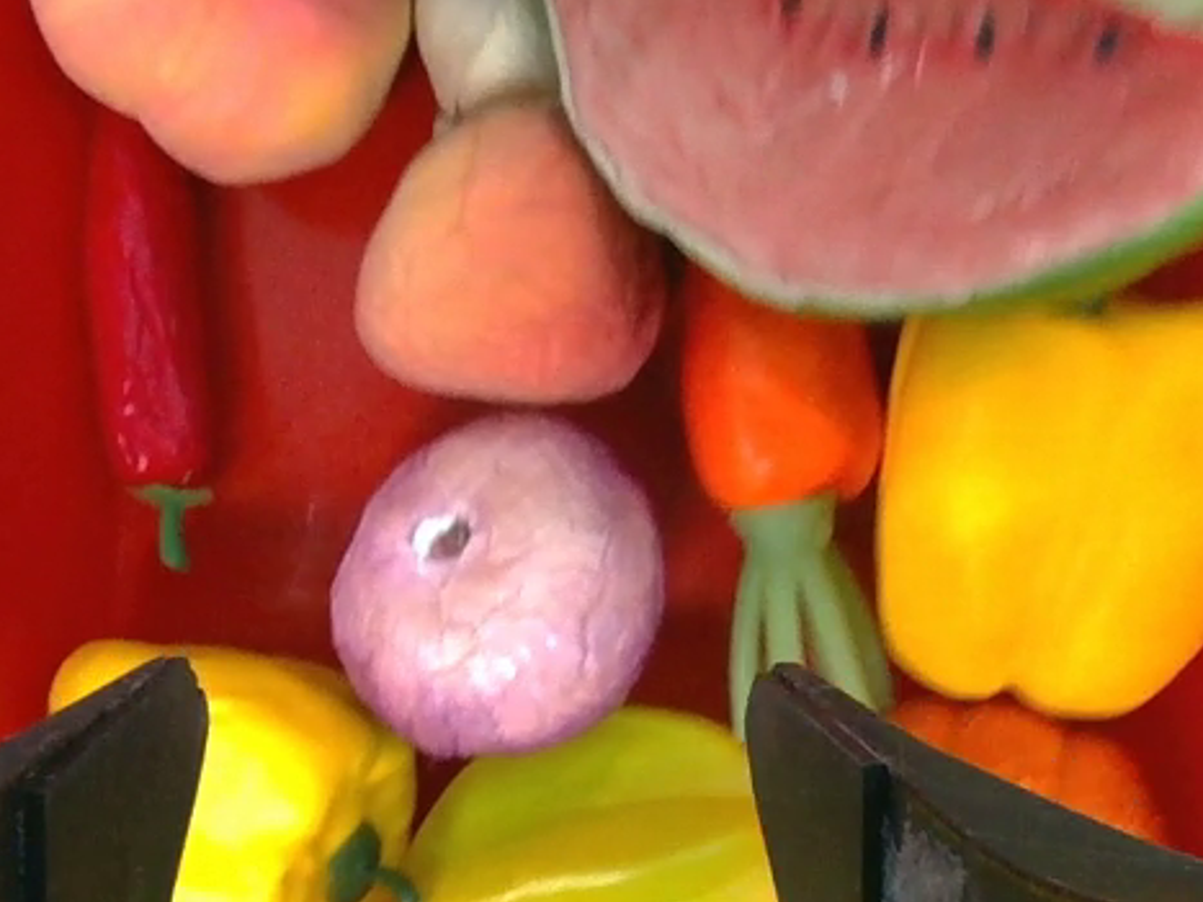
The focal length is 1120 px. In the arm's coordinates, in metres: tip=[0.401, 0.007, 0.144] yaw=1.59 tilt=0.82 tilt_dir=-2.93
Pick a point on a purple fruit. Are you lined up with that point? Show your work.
Purple fruit: at (498, 581)
Where the gripper would land, going straight down: (561, 619)
Error right in the image ≈ -0.013 m
Error up in the image ≈ 0.007 m
Image right, in the arm's axes = (cos(yaw), sin(yaw)) = (cos(1.59), sin(1.59)) = (-0.019, 1.000)
Image up, in the arm's axes = (-sin(yaw), cos(yaw)) = (-1.000, -0.019)
Move = error right × image right + error up × image up = -0.013 × (-0.019, 1.000) + 0.007 × (-1.000, -0.019) = (-0.007, -0.013) m
New position = tip + move = (0.401, 0.007) + (-0.007, -0.013) = (0.394, -0.006) m
Distance to move = √((-0.007)² + (-0.013)²) = 0.015 m
Lined up (within 0.02 m)? 0.015 < 0.02, so yes
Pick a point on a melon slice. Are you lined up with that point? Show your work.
Melon slice: at (900, 124)
Where the gripper would land, going straight down: (561, 619)
Error right in the image ≈ 0.058 m
Error up in the image ≈ 0.082 m
Image right, in the arm's axes = (cos(yaw), sin(yaw)) = (cos(1.59), sin(1.59)) = (-0.019, 1.000)
Image up, in the arm's axes = (-sin(yaw), cos(yaw)) = (-1.000, -0.019)
Move = error right × image right + error up × image up = 0.058 × (-0.019, 1.000) + 0.082 × (-1.000, -0.019) = (-0.083, 0.056) m
New position = tip + move = (0.401, 0.007) + (-0.083, 0.056) = (0.318, 0.063) m
Distance to move = √((-0.083)² + 0.056²) = 0.100 m
Lined up (within 0.02 m)? 0.100 ≥ 0.02, so no
